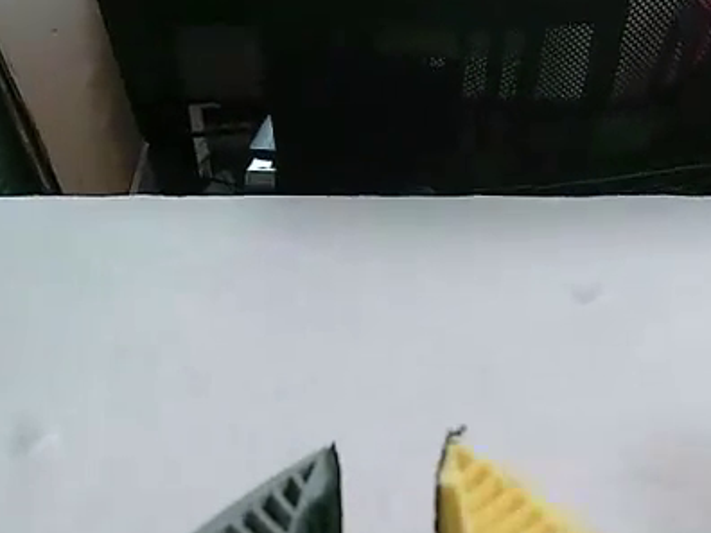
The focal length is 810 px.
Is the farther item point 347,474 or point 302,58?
point 302,58

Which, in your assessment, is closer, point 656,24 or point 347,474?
point 347,474

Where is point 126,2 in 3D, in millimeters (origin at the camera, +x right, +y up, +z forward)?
(-374, 430, 1378)

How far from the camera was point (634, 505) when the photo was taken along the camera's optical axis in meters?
0.305

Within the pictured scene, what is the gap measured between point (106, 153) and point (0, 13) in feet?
0.989

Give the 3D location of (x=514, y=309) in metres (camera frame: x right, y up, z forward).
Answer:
(0.080, -0.022, 0.405)

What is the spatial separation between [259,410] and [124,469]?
6.0 centimetres

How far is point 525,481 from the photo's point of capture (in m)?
0.315

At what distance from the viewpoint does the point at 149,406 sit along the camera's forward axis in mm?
351

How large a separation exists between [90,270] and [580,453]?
0.265 m

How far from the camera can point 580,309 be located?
0.405m

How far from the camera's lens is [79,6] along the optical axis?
3.886ft

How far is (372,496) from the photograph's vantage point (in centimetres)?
31.0

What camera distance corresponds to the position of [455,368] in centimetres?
36.9

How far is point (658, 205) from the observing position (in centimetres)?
48.8

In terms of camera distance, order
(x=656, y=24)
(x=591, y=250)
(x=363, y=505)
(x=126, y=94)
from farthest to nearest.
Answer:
1. (x=126, y=94)
2. (x=656, y=24)
3. (x=591, y=250)
4. (x=363, y=505)

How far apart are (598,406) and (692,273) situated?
0.408 feet

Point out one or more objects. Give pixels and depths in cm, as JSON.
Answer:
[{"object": "white table", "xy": [175, 316], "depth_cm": 40.1}]
